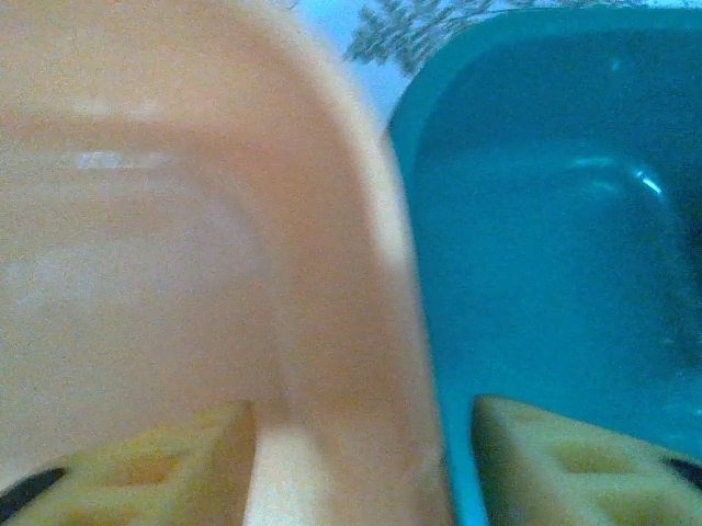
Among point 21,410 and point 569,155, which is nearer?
point 21,410

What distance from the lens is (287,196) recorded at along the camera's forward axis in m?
0.128

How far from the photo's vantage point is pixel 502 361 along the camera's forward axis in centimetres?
14.3

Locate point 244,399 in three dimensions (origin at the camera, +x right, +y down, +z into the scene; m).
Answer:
(-0.031, 0.039, 0.121)

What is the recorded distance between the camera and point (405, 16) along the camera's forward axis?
0.158 meters

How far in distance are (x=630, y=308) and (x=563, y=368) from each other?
3.9cm

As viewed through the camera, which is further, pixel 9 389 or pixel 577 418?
pixel 577 418

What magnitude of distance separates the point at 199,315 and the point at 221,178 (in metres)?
0.041

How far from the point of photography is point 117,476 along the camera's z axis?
0.067 m

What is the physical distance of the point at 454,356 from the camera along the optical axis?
138mm

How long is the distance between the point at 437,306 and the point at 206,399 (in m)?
0.075

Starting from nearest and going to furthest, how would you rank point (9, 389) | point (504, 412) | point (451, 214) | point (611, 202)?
1. point (504, 412)
2. point (9, 389)
3. point (451, 214)
4. point (611, 202)

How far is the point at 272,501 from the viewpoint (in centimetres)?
11.9

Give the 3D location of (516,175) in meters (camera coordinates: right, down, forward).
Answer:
(0.058, -0.032, 0.154)

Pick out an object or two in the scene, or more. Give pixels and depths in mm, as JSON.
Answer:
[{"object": "orange tray", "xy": [132, 241], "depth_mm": 118}, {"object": "teal tray", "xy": [548, 263], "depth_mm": 154}]

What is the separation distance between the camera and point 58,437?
0.108m

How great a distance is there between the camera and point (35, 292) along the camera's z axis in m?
0.110

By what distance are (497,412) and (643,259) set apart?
0.412 feet
